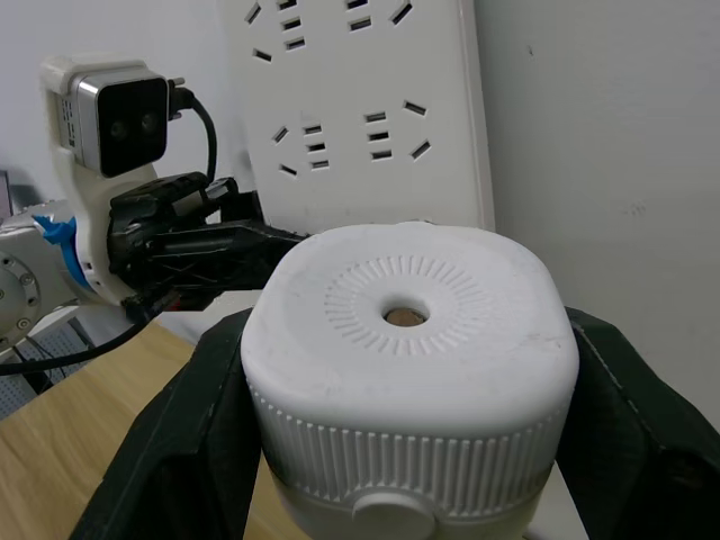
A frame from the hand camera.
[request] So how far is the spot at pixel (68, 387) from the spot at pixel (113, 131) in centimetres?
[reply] Taking depth into account, the spot at pixel (68, 387) and the spot at pixel (113, 131) are 51.5 centimetres apart.
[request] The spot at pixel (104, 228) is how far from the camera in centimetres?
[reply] The spot at pixel (104, 228) is at a depth of 19.1 centimetres.
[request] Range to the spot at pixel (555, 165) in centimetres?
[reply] Along the camera's viewing axis, the spot at pixel (555, 165) is 16.7 centimetres out.
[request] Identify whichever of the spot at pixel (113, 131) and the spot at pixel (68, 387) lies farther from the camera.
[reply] Depth comparison of the spot at pixel (113, 131) and the spot at pixel (68, 387): the farther is the spot at pixel (68, 387).
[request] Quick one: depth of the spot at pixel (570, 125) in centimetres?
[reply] The spot at pixel (570, 125) has a depth from the camera of 15.6 centimetres.
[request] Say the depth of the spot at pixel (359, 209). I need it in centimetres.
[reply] Measured from the camera, the spot at pixel (359, 209) is 16.1 centimetres away.
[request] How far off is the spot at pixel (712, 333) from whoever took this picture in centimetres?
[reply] The distance between the lens and the spot at pixel (712, 333) is 16.1 centimetres.
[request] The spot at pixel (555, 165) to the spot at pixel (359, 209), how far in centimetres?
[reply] The estimated distance from the spot at pixel (359, 209) to the spot at pixel (555, 165) is 7.7 centimetres.
